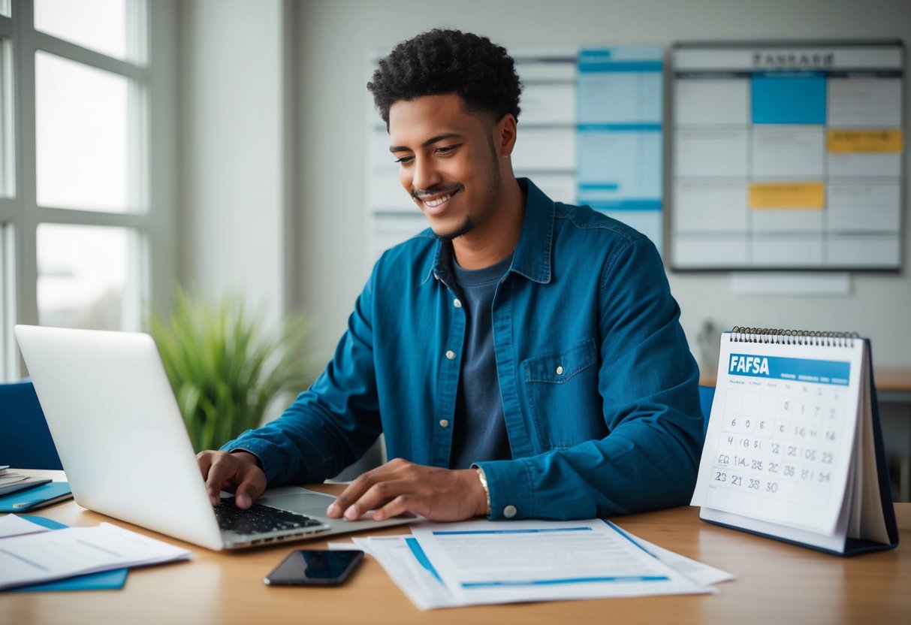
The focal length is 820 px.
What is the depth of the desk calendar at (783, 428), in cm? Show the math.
Edge pixels: (797, 330), (798, 544)
Physical span parallel to the image plane ≈ 25.9 cm
Span in pixels = √((798 − 797)² + (544 − 330)²) = 214 px
Depth = focal length × physical span ÷ span in pixels = 820 × 25.9 ÷ 214 = 99.2 cm
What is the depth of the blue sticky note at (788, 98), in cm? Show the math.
Edge pixels: (751, 97), (826, 97)
Physical span parallel to the image plane ≈ 29.9 cm
Span in pixels = 826 − 751 = 75 px
Depth = focal length × physical span ÷ span in pixels = 820 × 29.9 ÷ 75 = 326.9 cm
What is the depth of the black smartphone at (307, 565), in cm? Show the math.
Edge pixels: (264, 582), (363, 553)
Physical span parallel to the image plane ≈ 11.3 cm
Span in pixels = √((363 − 264)² + (582 − 553)²) = 103 px
Depth = focal length × physical span ÷ span in pixels = 820 × 11.3 ÷ 103 = 90.0 cm
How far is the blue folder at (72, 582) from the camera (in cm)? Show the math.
Edge pixels: (16, 516), (124, 585)
Physical span parallel to the image plane ≈ 13.7 cm
Span in pixels = √((124 − 16)² + (585 − 516)²) = 128 px
Depth = focal length × physical span ÷ span in pixels = 820 × 13.7 ÷ 128 = 87.8 cm
